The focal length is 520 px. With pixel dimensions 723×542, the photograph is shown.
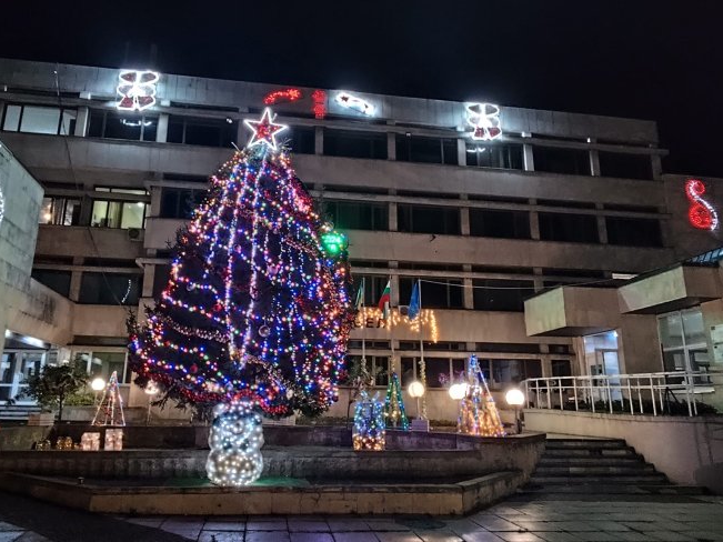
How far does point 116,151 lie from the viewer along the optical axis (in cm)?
2913

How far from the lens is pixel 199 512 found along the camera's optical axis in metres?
8.17

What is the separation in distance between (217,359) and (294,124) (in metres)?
23.6

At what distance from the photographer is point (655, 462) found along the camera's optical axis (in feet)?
43.9

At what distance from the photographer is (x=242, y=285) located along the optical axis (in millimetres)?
11006

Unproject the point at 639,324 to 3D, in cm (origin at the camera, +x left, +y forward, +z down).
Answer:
(-1092, 2108, 212)

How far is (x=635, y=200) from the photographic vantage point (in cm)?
3424

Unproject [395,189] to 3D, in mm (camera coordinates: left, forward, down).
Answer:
(-2053, 31669, -4954)

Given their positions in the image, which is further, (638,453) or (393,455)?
(638,453)

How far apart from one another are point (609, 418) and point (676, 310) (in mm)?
6670

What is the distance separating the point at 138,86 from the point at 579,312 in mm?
26780

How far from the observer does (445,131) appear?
33.7 meters

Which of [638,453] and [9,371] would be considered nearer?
[638,453]

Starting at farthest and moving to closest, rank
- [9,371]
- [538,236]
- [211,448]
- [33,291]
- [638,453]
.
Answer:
[538,236], [9,371], [33,291], [638,453], [211,448]

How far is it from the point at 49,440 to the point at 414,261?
2086 cm

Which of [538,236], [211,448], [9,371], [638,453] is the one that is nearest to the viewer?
[211,448]

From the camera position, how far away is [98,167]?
94.4 feet

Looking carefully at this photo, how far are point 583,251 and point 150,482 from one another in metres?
29.4

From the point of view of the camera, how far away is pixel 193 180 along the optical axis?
29698 mm

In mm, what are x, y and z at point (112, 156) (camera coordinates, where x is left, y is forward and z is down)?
(14224, 29040, -6570)

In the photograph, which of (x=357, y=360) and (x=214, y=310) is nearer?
(x=214, y=310)

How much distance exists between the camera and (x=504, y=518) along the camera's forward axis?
8.86 m

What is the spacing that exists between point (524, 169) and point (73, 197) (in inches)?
1090
